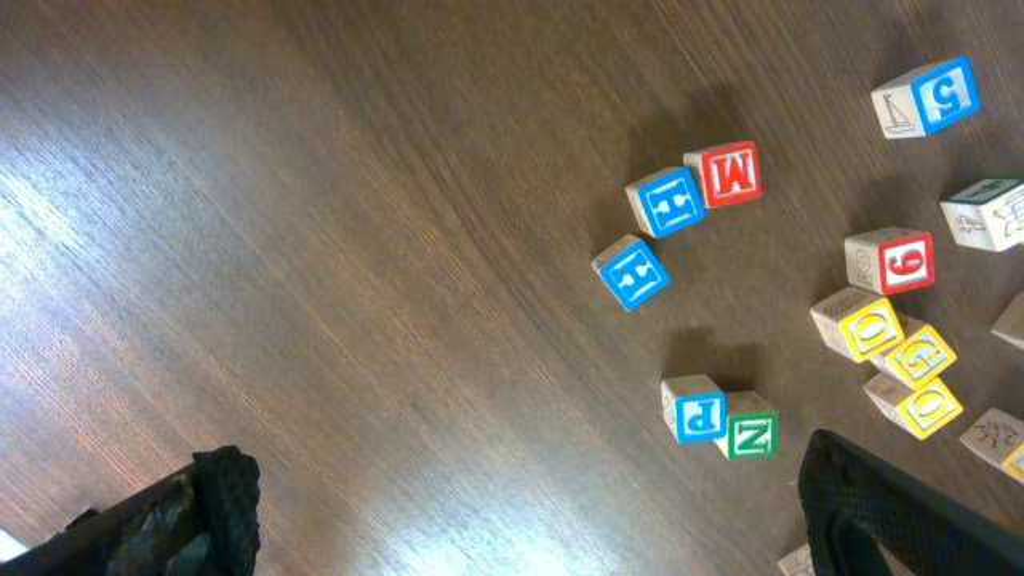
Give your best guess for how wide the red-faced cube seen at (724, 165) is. approximately 33 millimetres
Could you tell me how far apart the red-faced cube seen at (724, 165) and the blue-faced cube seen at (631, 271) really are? approximately 74 millimetres
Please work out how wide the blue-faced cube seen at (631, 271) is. approximately 30 millimetres
